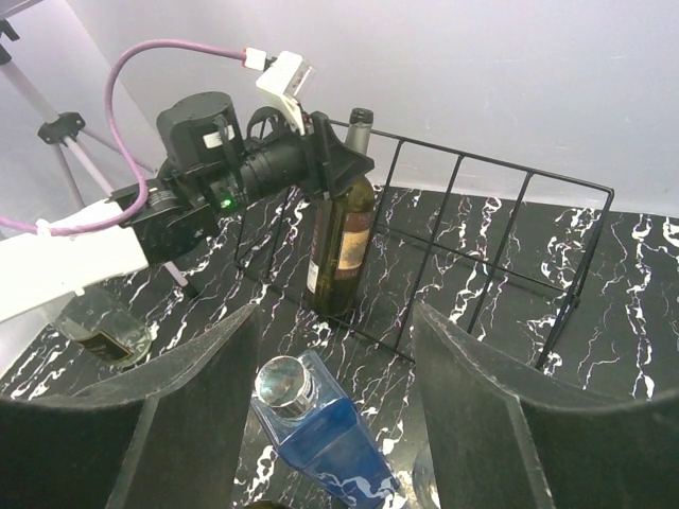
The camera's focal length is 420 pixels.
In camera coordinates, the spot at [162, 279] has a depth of 786 mm.
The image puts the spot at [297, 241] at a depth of 767 mm.
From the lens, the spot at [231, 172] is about 415 mm away.
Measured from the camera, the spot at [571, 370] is 519 mm away.
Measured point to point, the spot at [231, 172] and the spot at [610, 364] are 505 mm apart.
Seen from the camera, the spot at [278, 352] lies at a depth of 631 mm.
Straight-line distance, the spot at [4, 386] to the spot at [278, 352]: 499 mm.
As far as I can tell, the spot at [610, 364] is 513 mm from the camera.
